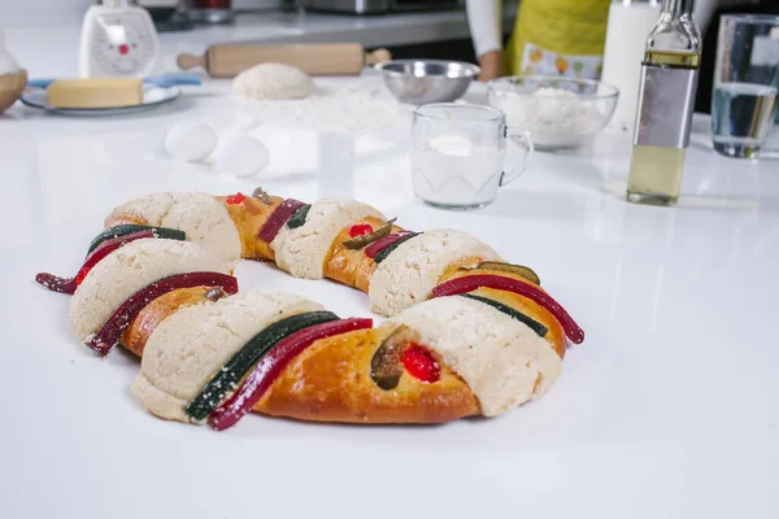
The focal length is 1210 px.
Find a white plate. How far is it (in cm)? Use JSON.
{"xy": [147, 101], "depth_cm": 168.2}
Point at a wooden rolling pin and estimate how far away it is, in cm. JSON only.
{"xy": [286, 56], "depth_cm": 195.4}
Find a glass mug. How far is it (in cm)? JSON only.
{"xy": [462, 155], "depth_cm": 130.4}
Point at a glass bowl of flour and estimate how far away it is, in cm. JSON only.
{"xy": [555, 108], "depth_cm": 151.9}
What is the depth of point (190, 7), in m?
2.559
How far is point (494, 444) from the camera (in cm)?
94.6
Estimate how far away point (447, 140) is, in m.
1.326
